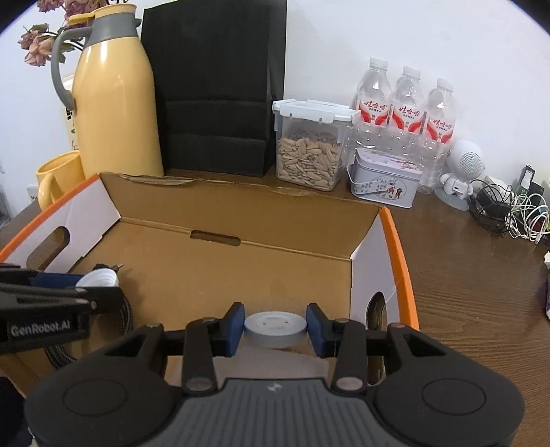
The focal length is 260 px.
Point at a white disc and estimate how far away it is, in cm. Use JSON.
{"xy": [268, 329], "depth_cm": 12.1}
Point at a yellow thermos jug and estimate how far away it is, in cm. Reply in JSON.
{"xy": [111, 98], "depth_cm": 24.6}
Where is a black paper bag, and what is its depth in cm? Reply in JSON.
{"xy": [216, 55], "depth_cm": 30.1}
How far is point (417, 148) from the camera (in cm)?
37.2
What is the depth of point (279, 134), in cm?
35.4
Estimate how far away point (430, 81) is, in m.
0.33
